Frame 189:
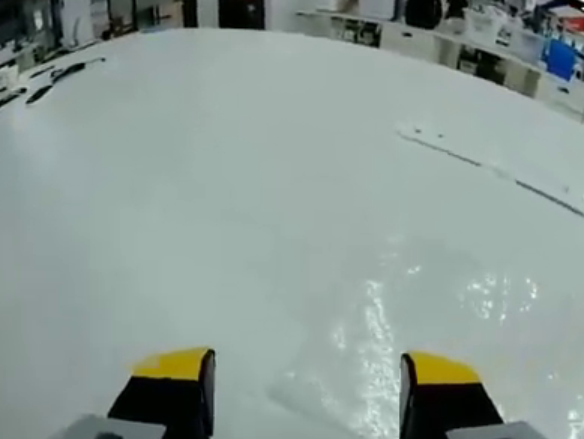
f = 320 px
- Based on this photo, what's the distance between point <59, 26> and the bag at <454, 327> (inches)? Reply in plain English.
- roughly 238.0 inches
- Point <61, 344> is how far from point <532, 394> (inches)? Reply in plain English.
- It's about 12.5 inches.
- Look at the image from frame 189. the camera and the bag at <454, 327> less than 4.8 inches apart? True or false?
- false
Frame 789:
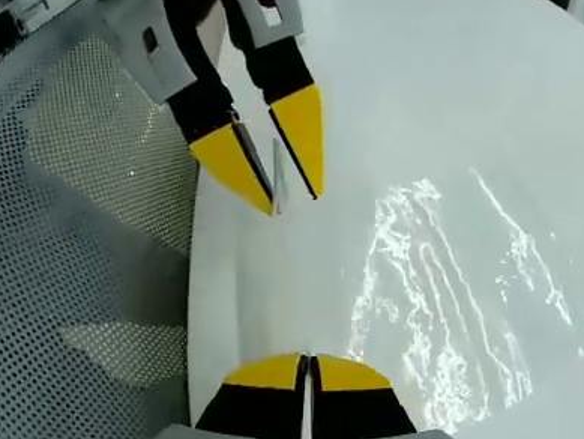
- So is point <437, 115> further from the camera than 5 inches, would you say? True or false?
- true
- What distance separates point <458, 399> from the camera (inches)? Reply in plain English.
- It's roughly 5.5 inches from the lens.
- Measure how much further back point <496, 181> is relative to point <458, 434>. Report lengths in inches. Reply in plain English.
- I'd say 3.8 inches.
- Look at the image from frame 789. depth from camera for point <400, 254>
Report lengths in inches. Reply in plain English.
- Estimated at 7.6 inches.
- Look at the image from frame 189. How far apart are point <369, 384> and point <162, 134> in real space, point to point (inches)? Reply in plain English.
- 14.9 inches or so.
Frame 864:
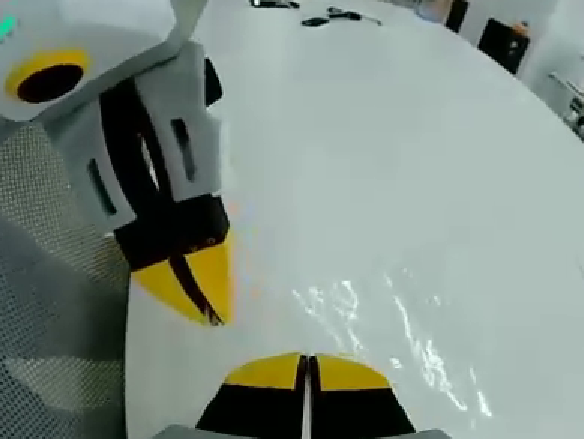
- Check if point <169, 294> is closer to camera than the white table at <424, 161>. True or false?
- true
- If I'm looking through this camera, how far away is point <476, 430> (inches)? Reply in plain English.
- I'd estimate 7.6 inches.
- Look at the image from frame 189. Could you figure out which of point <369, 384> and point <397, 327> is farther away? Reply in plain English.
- Point <397, 327> is more distant.
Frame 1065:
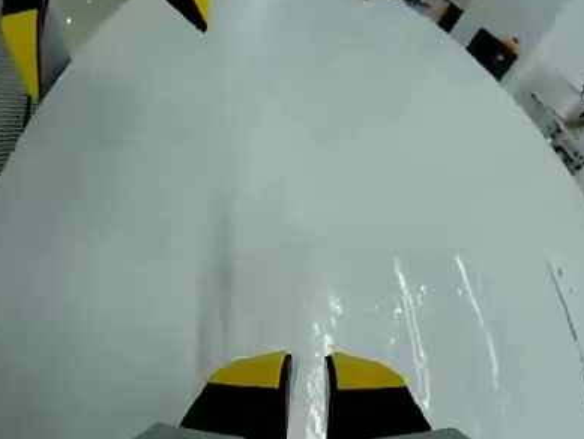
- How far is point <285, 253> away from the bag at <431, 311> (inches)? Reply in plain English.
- Roughly 4.8 inches.
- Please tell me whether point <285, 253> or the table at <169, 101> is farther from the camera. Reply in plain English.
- The table at <169, 101>, by depth.
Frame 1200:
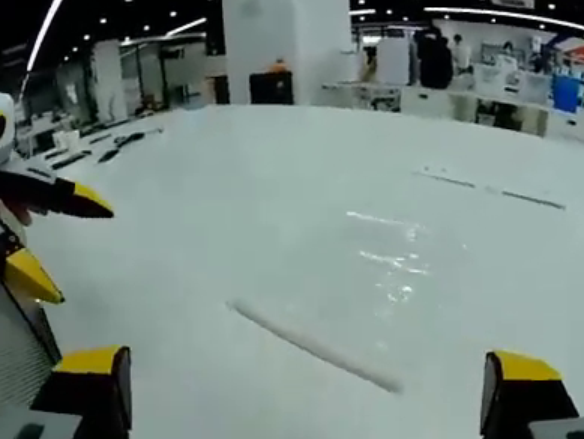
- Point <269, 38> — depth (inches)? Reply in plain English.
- 98.6 inches or so.
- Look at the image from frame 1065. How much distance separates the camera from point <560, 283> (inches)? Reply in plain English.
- 12.9 inches, roughly.
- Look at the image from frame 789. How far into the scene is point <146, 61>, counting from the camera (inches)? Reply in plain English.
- Approximately 4.4 inches.
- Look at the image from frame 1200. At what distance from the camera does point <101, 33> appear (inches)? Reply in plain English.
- Looks like 171.1 inches.
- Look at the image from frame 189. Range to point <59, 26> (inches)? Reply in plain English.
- Roughly 134.6 inches.
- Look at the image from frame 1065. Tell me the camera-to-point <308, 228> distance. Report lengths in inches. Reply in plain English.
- 8.7 inches from the camera.
